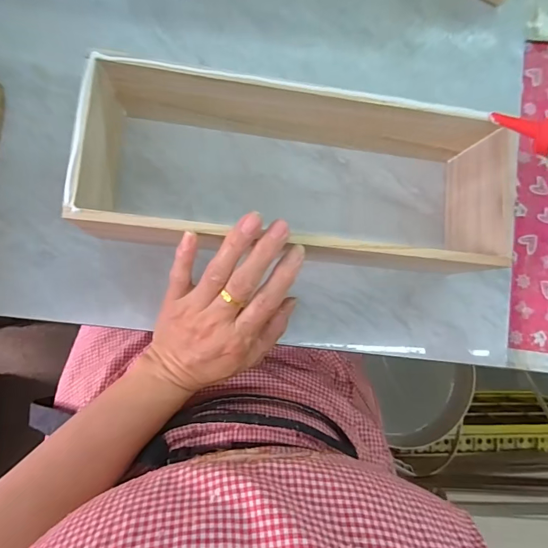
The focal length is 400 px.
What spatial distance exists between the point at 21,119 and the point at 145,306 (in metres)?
0.200

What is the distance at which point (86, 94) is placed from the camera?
281 mm

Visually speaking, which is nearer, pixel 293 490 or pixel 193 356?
pixel 293 490

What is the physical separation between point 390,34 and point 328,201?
0.193m

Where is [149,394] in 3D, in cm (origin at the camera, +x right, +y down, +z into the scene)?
(-9.8, 9.4, 31.0)

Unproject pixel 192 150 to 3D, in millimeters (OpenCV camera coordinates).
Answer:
(-78, -118, 379)

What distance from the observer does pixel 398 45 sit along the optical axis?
0.415m

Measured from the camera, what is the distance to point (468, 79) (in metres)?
0.424

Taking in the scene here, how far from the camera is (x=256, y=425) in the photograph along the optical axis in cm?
34.4

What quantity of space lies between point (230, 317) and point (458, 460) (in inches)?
23.45

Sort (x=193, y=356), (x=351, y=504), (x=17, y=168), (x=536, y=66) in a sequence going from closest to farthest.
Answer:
(x=351, y=504) → (x=193, y=356) → (x=17, y=168) → (x=536, y=66)

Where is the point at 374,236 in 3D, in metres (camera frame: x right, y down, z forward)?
(0.098, -0.037, 0.388)

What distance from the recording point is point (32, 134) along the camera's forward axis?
354 mm

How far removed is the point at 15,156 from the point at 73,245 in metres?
0.092

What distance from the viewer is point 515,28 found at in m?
0.443

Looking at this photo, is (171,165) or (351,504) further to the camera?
(171,165)

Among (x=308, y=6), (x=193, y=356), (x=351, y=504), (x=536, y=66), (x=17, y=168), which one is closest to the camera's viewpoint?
(x=351, y=504)

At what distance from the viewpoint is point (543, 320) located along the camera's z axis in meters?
0.421

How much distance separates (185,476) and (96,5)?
418 mm

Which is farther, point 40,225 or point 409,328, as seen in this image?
point 409,328

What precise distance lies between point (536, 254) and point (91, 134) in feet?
1.471

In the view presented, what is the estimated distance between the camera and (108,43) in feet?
1.240

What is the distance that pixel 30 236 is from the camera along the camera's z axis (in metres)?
0.353
